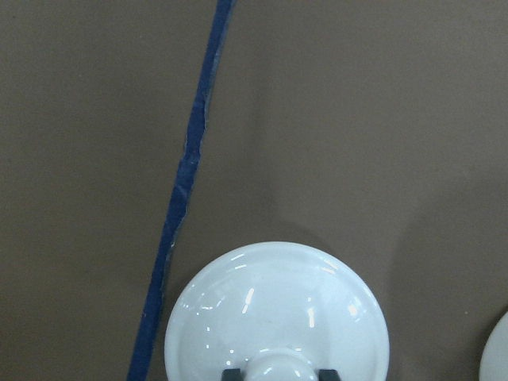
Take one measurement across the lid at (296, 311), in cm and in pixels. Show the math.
Actual size: about 10.0 cm
Edges: (172, 311), (381, 311)
Apparent size = 381 - 172 = 209 px
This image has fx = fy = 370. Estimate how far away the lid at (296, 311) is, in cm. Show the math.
Distance from the camera = focal length * actual size / apparent size = 370 * 10.0 / 209 = 17.7 cm
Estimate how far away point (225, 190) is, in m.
0.185
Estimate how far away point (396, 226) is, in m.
0.188
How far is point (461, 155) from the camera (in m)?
0.187
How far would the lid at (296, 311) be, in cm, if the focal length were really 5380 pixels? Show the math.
Distance from the camera = focal length * actual size / apparent size = 5380 * 10.0 / 209 = 257.4 cm
